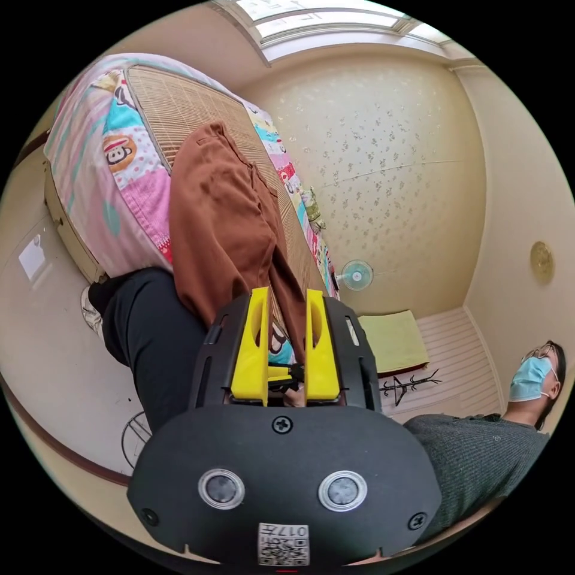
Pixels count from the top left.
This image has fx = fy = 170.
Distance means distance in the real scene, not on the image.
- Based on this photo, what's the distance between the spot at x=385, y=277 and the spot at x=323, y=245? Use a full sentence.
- The distance separating the spot at x=385, y=277 and the spot at x=323, y=245 is roughly 1.10 meters.
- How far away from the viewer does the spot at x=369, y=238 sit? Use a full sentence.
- By my estimate, the spot at x=369, y=238 is 1.94 meters from the camera.
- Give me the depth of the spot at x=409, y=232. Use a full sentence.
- Relative to the camera, the spot at x=409, y=232 sits at a depth of 1.79 meters.
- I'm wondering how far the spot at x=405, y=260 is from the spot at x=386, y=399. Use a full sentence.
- The real-world distance between the spot at x=386, y=399 and the spot at x=405, y=260 is approximately 2.05 meters.
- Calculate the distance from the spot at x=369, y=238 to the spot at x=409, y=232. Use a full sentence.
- Going straight from the spot at x=369, y=238 to the spot at x=409, y=232 covers 0.57 meters.
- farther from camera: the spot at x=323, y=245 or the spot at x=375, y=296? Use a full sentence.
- From the camera's viewpoint, the farther of the spot at x=323, y=245 and the spot at x=375, y=296 is the spot at x=375, y=296.
